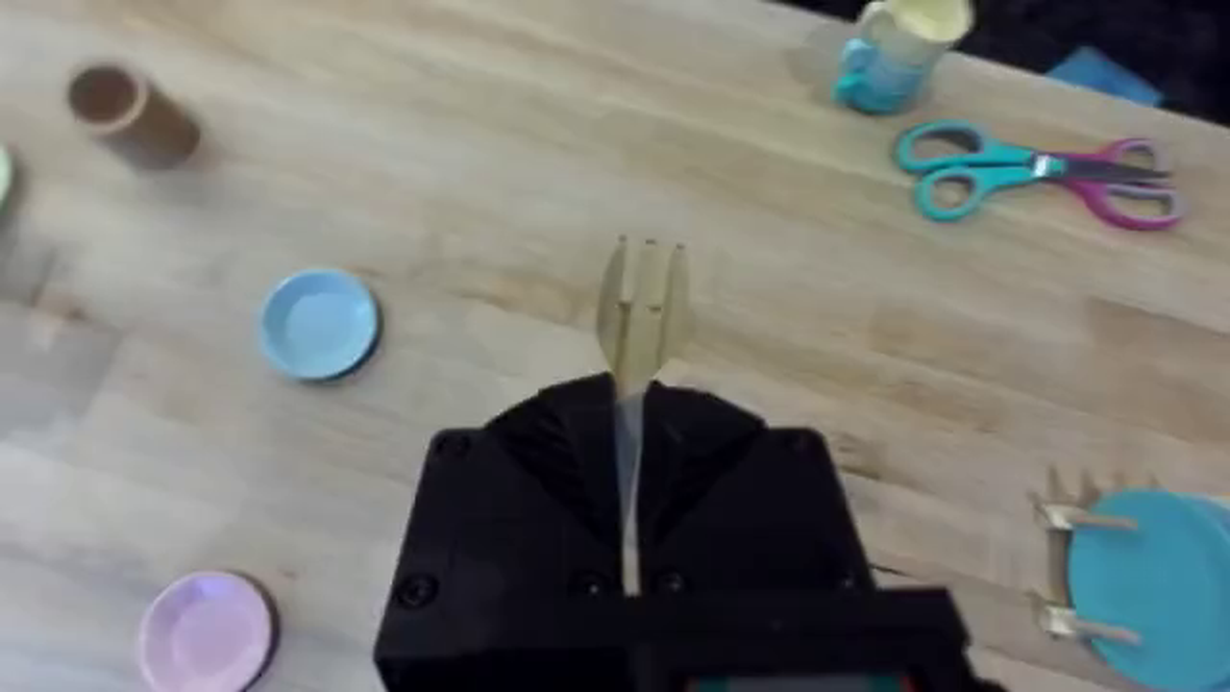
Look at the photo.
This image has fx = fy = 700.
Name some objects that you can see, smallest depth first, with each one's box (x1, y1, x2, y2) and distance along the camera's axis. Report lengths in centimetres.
- light blue plate: [1069, 490, 1230, 690], 42.7 cm
- pink plate: [136, 571, 275, 692], 44.5 cm
- yellow and blue cup: [832, 0, 972, 113], 48.0 cm
- brown cup: [67, 63, 200, 169], 49.0 cm
- light blue plate: [259, 269, 381, 381], 49.3 cm
- scissors: [894, 119, 1186, 231], 54.5 cm

